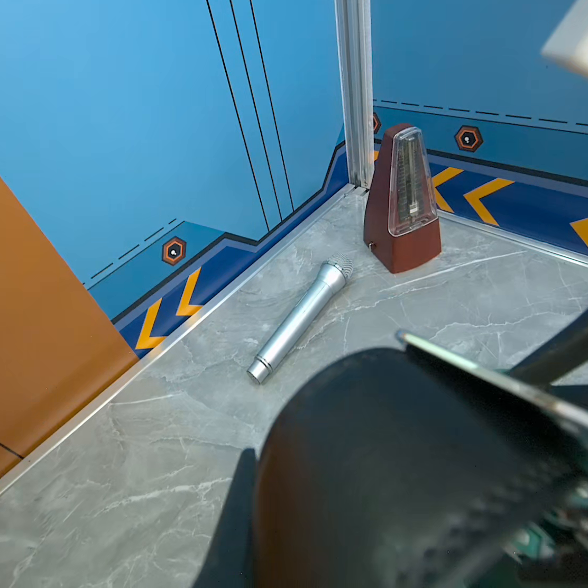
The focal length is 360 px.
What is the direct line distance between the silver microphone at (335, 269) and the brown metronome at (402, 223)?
Roughly 120 mm
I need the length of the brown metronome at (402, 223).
Roughly 205 mm
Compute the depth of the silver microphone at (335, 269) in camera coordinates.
Roughly 558 mm
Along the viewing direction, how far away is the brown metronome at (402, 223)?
Roughly 545 mm
